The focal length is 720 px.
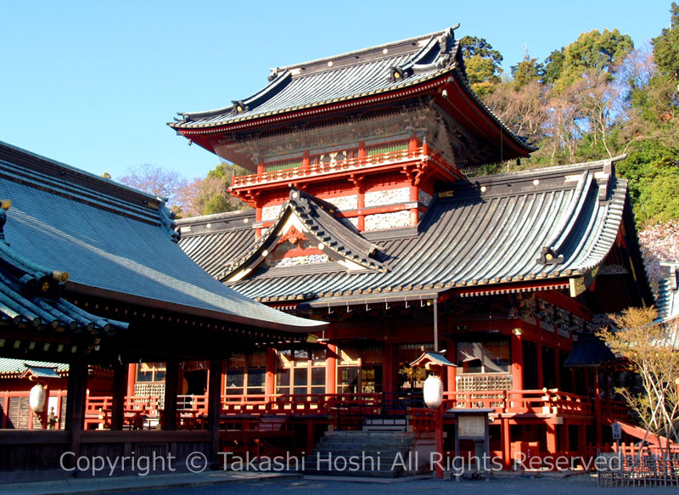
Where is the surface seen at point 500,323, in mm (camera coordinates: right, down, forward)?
(4828, 2268, 21688)

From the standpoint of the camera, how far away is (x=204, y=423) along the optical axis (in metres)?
21.5

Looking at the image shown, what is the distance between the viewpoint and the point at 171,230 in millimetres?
21500

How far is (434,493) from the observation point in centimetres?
1403

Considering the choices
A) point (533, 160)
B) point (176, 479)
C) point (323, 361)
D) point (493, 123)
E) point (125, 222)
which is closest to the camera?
point (176, 479)

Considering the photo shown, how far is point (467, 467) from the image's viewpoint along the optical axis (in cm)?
1969

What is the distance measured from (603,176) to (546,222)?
2.92 m

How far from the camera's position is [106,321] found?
39.0ft

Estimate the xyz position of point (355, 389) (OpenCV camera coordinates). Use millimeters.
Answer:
(517, 4663, 23766)

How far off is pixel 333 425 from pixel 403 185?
10479 mm

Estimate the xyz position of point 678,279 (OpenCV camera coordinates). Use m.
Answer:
(12.47, 1.19, 26.58)

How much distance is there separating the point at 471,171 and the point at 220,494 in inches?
1799

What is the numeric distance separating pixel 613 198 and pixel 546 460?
32.1ft

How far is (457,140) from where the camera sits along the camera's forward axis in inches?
1183

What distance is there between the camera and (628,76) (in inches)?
2437

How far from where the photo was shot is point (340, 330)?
23906 millimetres

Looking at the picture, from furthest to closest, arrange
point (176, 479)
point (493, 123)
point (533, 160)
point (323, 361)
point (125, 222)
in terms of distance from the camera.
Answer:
point (533, 160) > point (493, 123) > point (323, 361) > point (125, 222) > point (176, 479)

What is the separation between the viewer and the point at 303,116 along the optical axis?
2839 centimetres

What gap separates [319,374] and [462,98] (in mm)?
11503

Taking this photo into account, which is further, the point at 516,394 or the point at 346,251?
the point at 346,251

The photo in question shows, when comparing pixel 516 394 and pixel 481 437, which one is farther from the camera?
pixel 516 394

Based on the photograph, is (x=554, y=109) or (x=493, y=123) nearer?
(x=493, y=123)

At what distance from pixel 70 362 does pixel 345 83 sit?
2051cm
